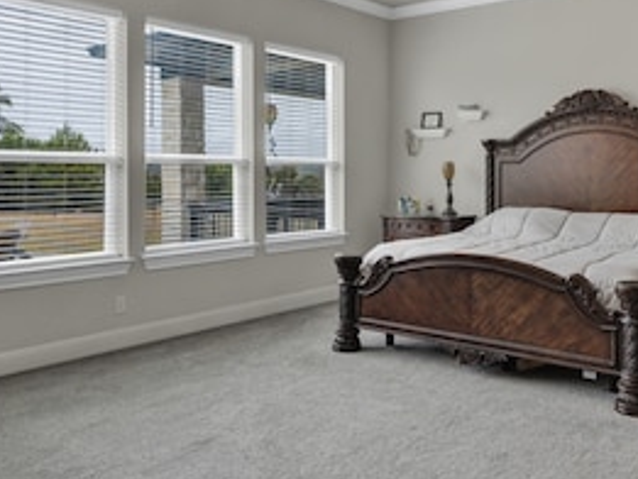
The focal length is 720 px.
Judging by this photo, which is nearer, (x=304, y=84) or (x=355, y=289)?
(x=355, y=289)

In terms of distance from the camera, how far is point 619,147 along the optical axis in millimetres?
5482

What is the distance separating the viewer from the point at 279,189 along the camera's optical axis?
20.3 ft

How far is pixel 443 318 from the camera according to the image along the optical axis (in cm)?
445

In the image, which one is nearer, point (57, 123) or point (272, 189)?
point (57, 123)

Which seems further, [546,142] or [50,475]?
[546,142]

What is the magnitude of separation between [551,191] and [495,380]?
231cm

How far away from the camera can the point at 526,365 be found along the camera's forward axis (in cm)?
425

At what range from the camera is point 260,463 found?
313 centimetres

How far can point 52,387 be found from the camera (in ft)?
13.9

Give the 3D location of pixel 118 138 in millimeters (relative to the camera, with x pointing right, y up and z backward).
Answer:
(-1318, 698, -4945)

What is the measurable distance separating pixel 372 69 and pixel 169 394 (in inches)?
156

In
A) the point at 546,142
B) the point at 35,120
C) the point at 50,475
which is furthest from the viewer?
the point at 546,142

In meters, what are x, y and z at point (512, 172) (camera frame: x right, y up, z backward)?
(1.69, 0.59, -6.13)

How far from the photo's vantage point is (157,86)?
17.0ft

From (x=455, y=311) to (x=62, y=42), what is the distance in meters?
2.98

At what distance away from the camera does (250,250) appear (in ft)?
19.2

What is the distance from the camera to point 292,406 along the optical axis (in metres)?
3.79

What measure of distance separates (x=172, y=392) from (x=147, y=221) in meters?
1.50

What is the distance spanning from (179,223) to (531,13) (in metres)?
3.44

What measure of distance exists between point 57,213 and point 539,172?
3.72 meters

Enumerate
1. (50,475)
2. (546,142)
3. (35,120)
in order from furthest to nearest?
(546,142) > (35,120) > (50,475)

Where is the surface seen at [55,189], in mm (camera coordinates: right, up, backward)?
(-1627, 337, -4710)
